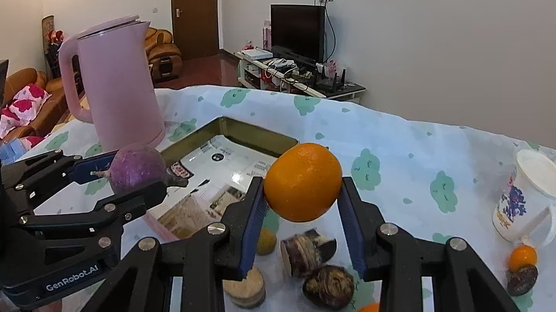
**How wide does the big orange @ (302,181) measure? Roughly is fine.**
4 cm

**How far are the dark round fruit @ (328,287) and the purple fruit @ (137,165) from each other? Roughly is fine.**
17 cm

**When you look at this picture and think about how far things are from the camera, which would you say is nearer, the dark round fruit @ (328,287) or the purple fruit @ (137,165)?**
The purple fruit

